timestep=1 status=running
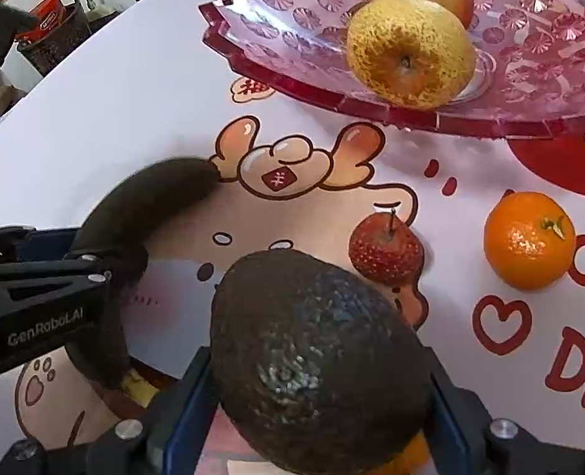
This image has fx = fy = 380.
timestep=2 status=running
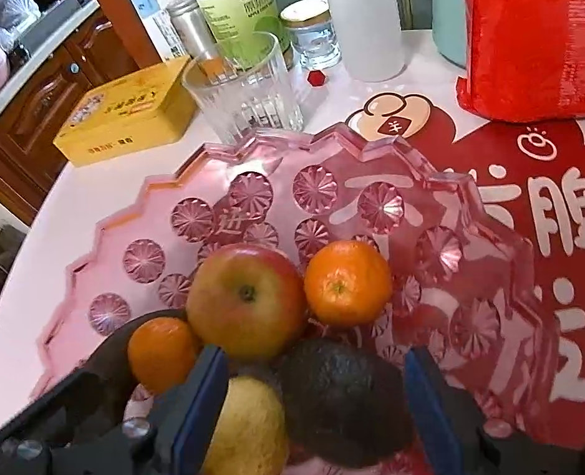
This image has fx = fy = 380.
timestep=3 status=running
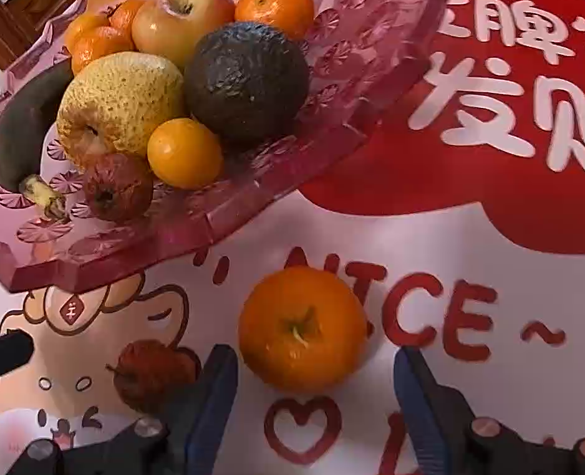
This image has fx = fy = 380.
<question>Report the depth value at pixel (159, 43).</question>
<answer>around 18.4 centimetres</answer>
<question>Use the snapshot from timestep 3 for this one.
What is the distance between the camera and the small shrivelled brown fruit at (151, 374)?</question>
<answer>around 13.3 centimetres</answer>
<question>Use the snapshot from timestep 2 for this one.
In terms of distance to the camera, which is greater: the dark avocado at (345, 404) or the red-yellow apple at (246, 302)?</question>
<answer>the red-yellow apple</answer>
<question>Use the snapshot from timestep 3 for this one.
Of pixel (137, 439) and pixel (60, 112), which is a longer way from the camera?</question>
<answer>pixel (60, 112)</answer>
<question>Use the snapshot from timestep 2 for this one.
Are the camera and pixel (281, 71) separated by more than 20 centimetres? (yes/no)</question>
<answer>yes</answer>
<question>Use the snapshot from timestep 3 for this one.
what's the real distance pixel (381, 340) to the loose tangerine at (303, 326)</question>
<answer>around 4.4 centimetres</answer>
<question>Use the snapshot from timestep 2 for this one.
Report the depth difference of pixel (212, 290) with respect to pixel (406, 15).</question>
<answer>around -20.1 centimetres</answer>
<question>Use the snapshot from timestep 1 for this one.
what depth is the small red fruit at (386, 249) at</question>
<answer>around 15.5 centimetres</answer>
